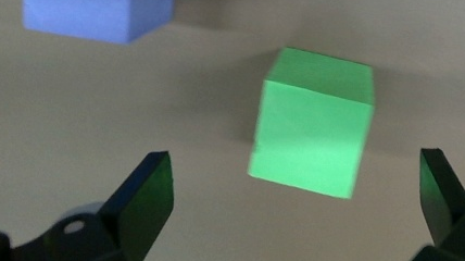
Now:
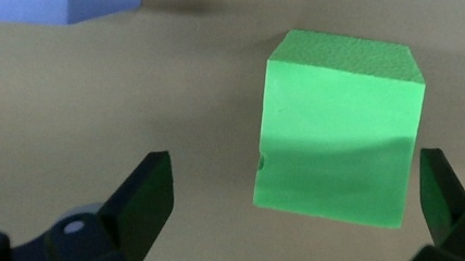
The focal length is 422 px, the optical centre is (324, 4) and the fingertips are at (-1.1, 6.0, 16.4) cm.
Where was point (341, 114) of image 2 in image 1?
[314, 121]
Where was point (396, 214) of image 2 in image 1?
[347, 189]
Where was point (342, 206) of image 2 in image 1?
[309, 180]
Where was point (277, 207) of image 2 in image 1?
[265, 177]
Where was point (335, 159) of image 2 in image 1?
[308, 149]
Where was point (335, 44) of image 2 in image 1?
[315, 64]
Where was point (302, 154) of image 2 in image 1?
[285, 144]
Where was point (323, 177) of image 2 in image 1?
[298, 160]
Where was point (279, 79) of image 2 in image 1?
[273, 94]
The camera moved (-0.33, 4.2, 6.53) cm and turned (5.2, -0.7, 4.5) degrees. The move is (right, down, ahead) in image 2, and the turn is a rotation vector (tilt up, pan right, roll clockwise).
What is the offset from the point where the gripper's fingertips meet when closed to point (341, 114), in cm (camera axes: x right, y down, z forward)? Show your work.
Match in image 1: (314, 121)
Lens distortion: small
With the camera's turn undone = (314, 121) rotated by (-5.2, 0.7, -4.5) degrees = (330, 164)
Disparity in y = 164 - 114 = 50 px
Pixels from centre = 164 - 4 = 160 px
Depth = (focal length * move down - pixels from centre * move ahead) / disparity = (422 * 4.2 - 160 * 6.53) / 50 = (1772.4 - 1044.8) / 50 = 727.6 / 50 = 14.6 cm
Right of the camera = (x - centre x) * depth / focal length = (341 - 324) * 14.6 / 422 = 0.6 cm
Down from the camera = (y - centre y) * depth / focal length = (114 - 4) * 14.6 / 422 = 3.8 cm
Offset = (right, down, depth) - fingertips = (0.6, 3.8, 14.6) - (-1.1, 6.0, 16.4) = (1.7, -2.2, -1.8) cm
Between the fingers? no
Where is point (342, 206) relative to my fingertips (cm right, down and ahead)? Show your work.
Match in image 1: (309, 180)
Lens distortion: small
With the camera's turn undone = (309, 180) rotated by (-5.2, 0.7, -4.5) degrees = (330, 227)
Disparity in y = 227 - 206 = 21 px
Pixels from centre = 227 - 4 = 223 px
Depth = (focal length * move down - pixels from centre * move ahead) / disparity = (422 * 4.2 - 223 * 6.53) / 21 = (1772.4 - 1456.19) / 21 = 316.21 / 21 = 15.1 cm
Right of the camera = (x - centre x) * depth / focal length = (342 - 324) * 15.1 / 422 = 0.6 cm
Down from the camera = (y - centre y) * depth / focal length = (206 - 4) * 15.1 / 422 = 7.2 cm
Offset = (right, down, depth) - fingertips = (0.6, 7.2, 15.1) - (-1.1, 6.0, 16.4) = (1.7, 1.2, -1.3) cm
Between the fingers? yes
